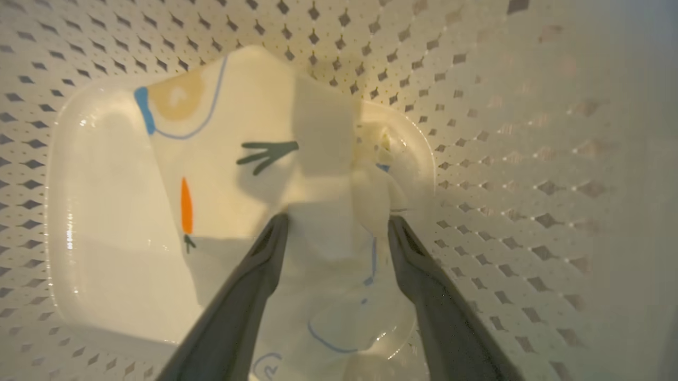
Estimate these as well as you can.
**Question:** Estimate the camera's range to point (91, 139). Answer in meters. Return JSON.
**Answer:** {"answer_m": 0.168}

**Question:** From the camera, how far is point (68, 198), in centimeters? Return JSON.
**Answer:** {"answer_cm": 17.0}

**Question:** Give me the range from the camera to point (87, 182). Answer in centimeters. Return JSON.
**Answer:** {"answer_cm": 17.1}

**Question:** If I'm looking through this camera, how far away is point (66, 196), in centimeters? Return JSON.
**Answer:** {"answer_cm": 17.0}

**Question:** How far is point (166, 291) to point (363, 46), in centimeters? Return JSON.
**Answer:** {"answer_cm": 20.5}

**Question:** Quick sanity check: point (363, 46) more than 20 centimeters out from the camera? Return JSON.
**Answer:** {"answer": false}

